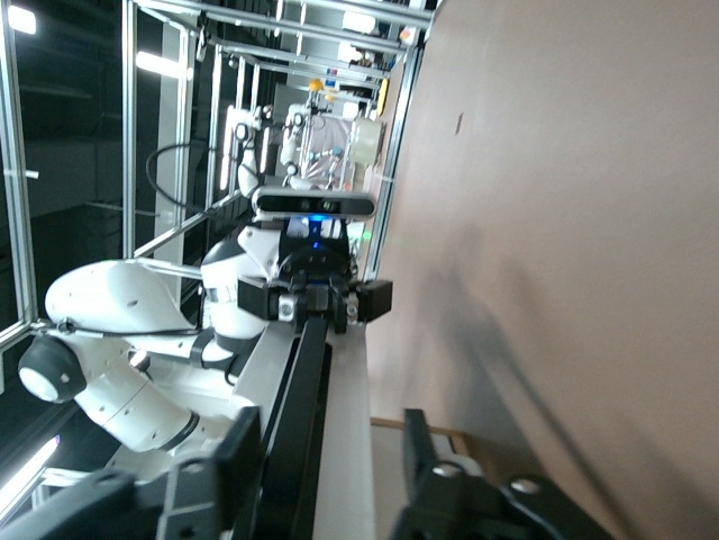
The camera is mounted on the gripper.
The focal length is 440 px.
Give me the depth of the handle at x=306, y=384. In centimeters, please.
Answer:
19.9 centimeters
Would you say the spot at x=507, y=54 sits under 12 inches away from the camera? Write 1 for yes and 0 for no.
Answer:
0
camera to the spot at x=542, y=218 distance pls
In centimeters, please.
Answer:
32.4 centimeters
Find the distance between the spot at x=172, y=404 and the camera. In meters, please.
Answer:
0.839 meters
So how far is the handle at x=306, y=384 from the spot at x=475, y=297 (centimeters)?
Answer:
29.0 centimeters
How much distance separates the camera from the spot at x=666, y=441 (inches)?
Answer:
6.8 inches
